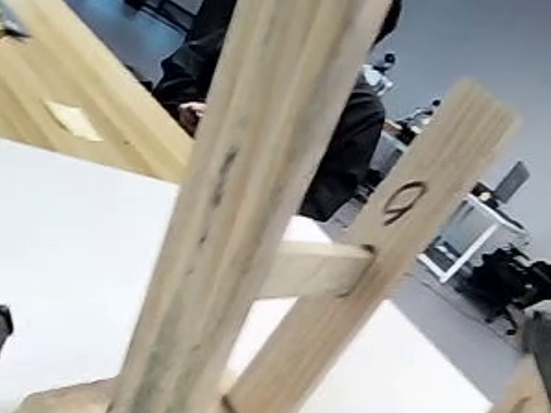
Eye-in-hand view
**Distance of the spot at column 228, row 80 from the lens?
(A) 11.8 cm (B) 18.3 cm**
(B)

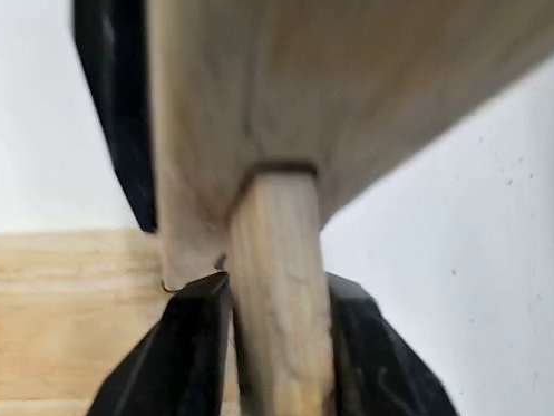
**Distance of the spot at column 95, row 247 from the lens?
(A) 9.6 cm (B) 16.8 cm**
(B)

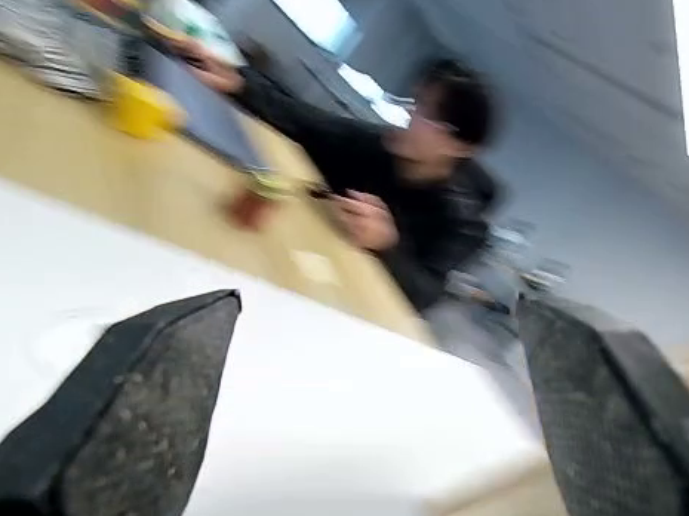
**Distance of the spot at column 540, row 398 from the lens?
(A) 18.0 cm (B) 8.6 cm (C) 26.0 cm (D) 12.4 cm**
(B)

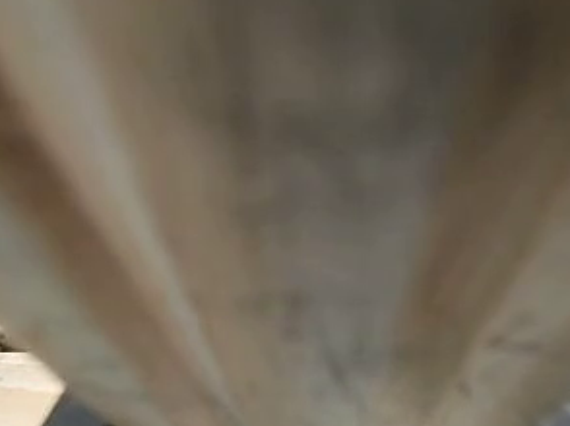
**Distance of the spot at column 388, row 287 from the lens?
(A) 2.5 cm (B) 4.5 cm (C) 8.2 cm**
(B)

